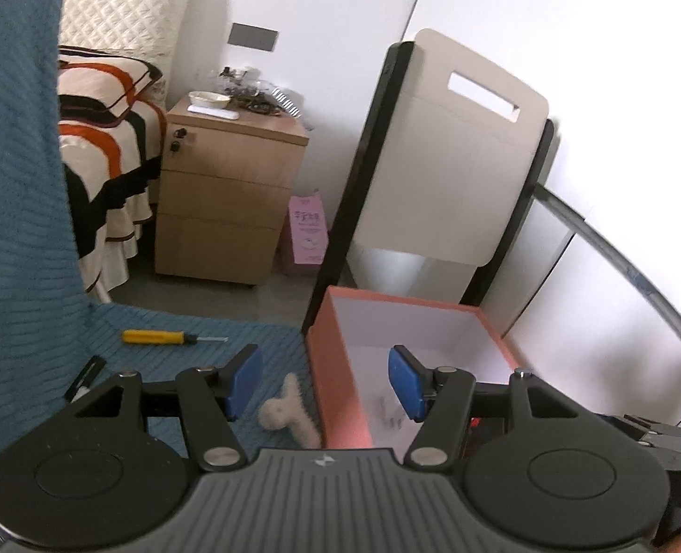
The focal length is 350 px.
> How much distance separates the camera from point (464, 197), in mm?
536 mm
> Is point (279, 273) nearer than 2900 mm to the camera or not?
yes
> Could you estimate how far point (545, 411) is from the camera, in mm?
79 mm
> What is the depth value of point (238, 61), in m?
1.089 m
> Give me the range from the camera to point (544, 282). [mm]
543 mm
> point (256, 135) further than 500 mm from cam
yes
